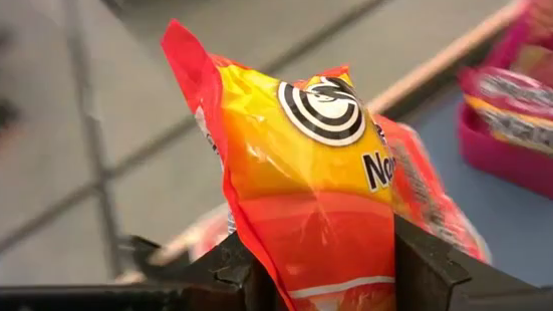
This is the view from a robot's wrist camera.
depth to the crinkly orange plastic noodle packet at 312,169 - 0.071 m.
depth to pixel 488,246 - 0.269 m.
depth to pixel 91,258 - 1.504 m.
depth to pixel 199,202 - 1.444 m.
